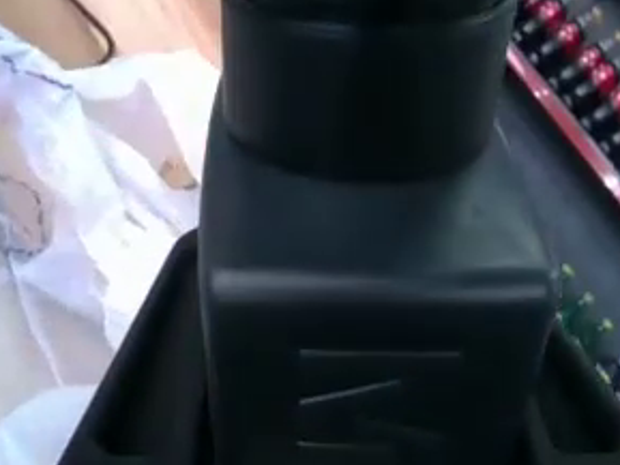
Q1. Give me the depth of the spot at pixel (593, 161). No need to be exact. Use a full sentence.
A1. The z-distance from the camera to the spot at pixel (593, 161) is 2.21 m.

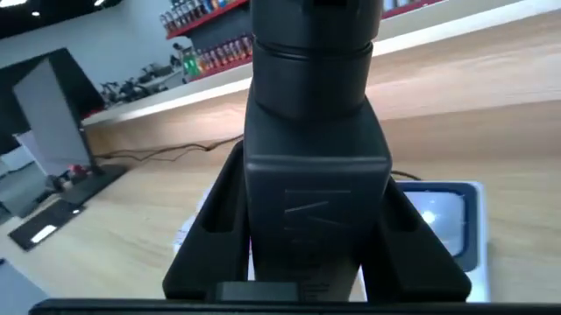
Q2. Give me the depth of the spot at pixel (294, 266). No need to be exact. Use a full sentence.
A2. The z-distance from the camera to the spot at pixel (294, 266) is 0.09 m.

